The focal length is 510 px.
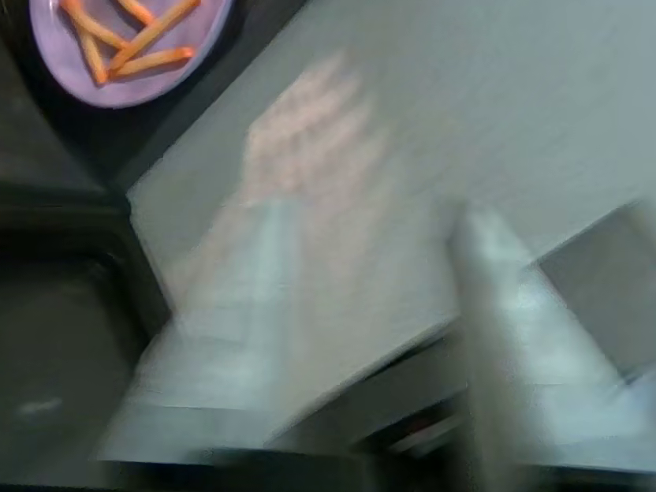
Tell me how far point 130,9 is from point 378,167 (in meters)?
0.24

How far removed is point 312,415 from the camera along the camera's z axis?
41.0 cm

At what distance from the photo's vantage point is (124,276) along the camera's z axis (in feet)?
1.51

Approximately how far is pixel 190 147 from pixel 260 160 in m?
0.07

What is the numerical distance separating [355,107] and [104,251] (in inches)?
10.11

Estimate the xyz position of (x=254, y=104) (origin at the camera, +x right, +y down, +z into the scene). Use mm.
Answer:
(-65, -123, 438)

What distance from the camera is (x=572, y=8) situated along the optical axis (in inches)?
13.91

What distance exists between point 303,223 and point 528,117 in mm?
188

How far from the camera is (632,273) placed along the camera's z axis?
33.8 cm

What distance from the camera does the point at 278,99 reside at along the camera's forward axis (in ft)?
1.41

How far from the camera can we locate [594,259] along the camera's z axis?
34.6cm

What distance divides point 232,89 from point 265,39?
0.05 metres

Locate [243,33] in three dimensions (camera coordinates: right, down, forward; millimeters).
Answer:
(-72, -178, 421)

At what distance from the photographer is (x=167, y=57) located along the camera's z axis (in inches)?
15.89

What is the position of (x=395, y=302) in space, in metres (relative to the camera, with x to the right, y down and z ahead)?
(0.051, 0.043, 0.391)

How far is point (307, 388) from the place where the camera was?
41.3 centimetres

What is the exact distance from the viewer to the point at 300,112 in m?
0.42

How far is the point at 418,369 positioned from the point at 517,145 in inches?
7.04
